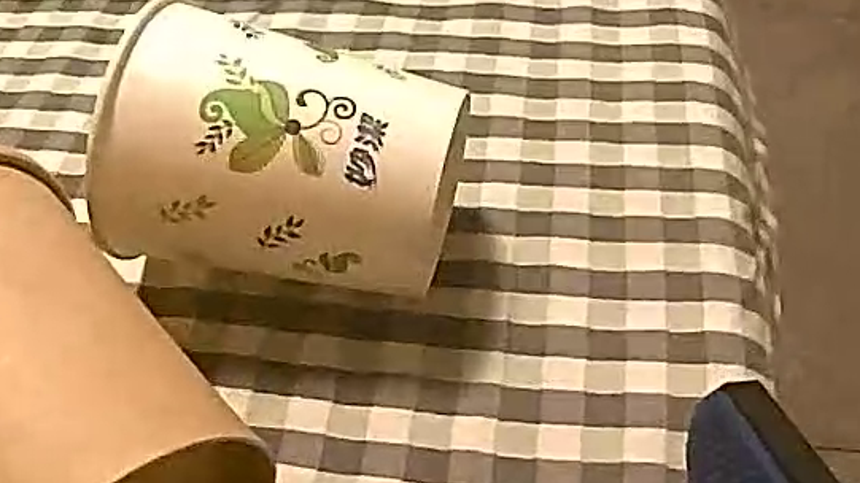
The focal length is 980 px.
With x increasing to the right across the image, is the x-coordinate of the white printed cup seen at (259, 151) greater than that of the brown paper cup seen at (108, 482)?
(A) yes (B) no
A
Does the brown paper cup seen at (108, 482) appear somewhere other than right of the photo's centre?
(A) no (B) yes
B
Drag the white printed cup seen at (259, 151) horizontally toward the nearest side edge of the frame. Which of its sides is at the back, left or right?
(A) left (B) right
B
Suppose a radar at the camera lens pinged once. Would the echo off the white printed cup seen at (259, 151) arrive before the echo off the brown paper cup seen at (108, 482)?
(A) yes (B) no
B
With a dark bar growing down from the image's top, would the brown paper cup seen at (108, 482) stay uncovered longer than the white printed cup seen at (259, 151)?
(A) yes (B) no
A
